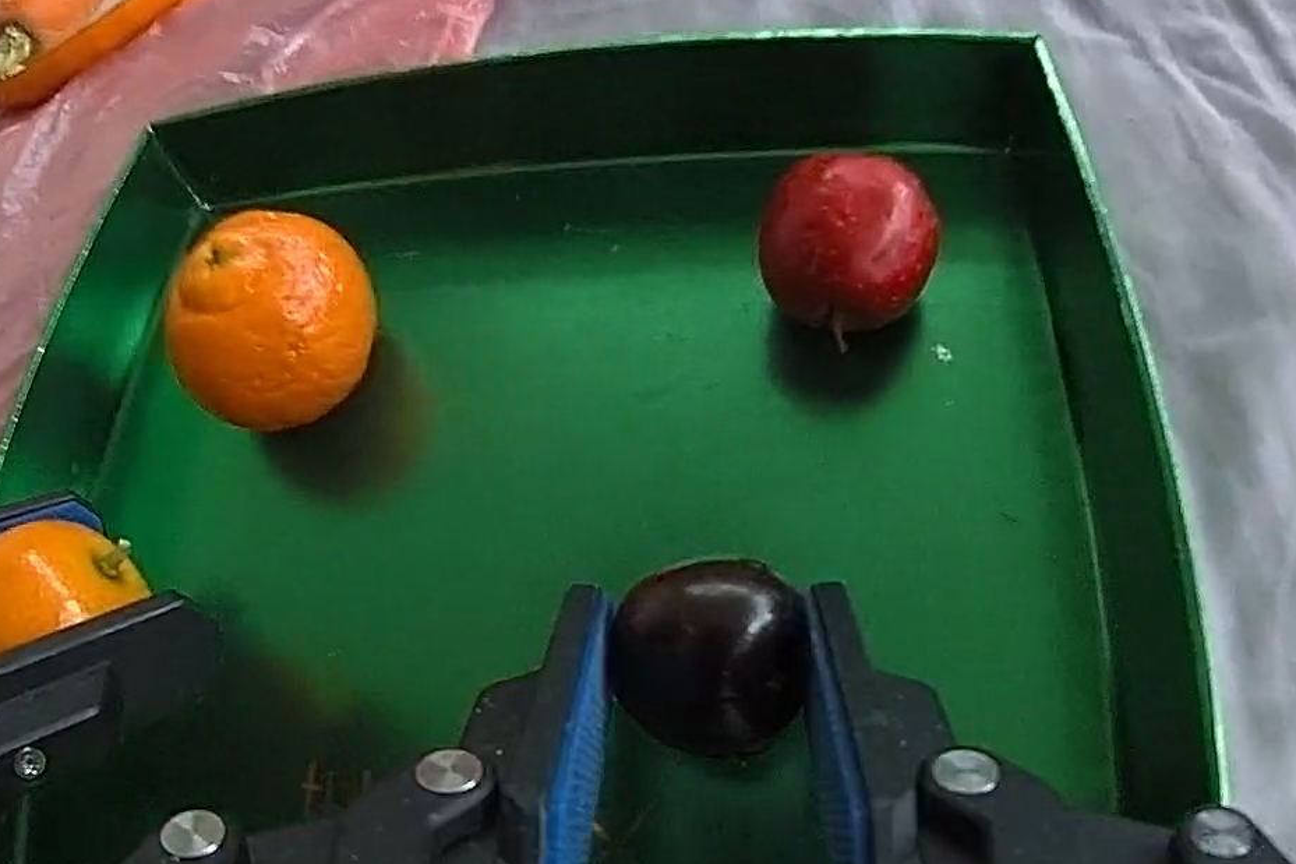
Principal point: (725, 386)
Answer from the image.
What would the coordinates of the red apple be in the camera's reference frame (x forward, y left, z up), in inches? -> (5.7, -1.0, 1.0)
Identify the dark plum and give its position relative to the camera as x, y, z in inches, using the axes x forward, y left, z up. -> (4.2, -0.1, -1.5)
